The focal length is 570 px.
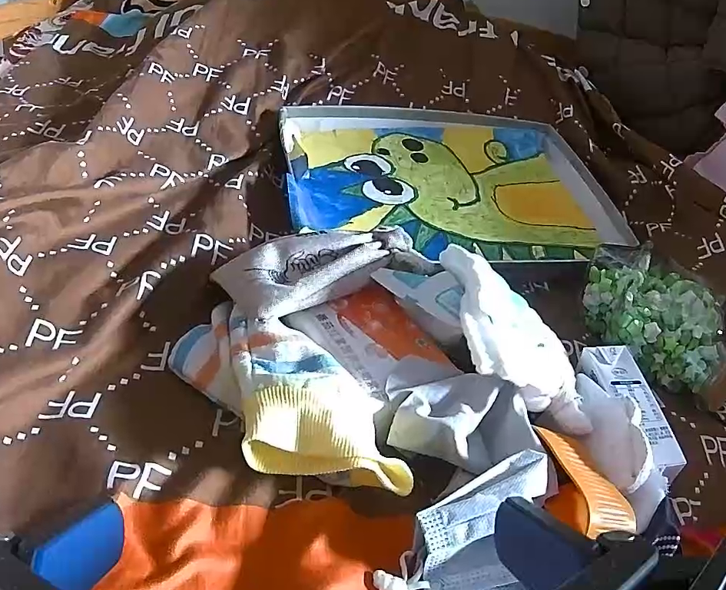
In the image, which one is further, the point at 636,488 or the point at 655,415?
the point at 655,415

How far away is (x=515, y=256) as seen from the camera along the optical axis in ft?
1.839

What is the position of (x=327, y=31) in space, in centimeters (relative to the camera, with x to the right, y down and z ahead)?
(-4.0, -35.0, 70.4)

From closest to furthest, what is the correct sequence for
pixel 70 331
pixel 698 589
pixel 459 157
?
pixel 698 589
pixel 70 331
pixel 459 157

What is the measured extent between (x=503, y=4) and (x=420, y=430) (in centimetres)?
110.0

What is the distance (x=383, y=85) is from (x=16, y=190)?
1.556 ft

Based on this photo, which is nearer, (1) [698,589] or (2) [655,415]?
(1) [698,589]

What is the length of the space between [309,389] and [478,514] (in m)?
0.108

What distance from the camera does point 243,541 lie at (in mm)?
255

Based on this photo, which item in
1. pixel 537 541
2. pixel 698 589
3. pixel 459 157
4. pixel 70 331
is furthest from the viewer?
pixel 459 157

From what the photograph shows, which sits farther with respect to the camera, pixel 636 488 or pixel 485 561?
pixel 636 488

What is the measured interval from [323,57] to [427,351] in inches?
18.68

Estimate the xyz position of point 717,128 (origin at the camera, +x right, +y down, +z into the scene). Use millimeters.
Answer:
(537, -265, 724)

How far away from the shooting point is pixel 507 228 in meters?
0.591

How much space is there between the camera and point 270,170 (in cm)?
56.3

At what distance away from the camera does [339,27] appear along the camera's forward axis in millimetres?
711

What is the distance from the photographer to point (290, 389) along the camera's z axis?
0.296 metres

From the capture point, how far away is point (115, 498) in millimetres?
247

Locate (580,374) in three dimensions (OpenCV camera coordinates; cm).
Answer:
(15.4, 5.2, 38.3)

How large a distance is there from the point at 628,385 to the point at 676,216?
0.325 meters

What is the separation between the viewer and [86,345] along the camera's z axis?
1.033 feet

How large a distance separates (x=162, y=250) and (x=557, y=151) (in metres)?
0.507

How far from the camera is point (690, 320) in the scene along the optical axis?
16.75 inches
